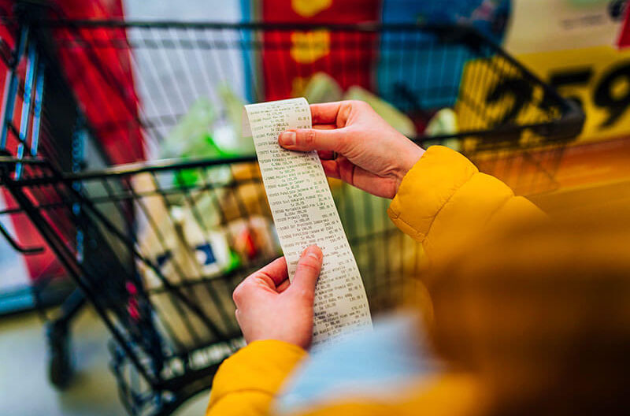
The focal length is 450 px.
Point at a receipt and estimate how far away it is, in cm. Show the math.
Pixel: (307, 219)
Opposite edges: (267, 103), (350, 332)
Span in pixels = sqrt((350 - 267)^2 + (332 - 103)^2) = 244 px
Actual span ≈ 23.0 cm
Distance from the camera = focal length * actual span / span in pixels = 450 * 23.0 / 244 = 42.4 cm
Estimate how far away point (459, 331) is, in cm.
23.4
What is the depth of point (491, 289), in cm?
22.9
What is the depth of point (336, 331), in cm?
38.3
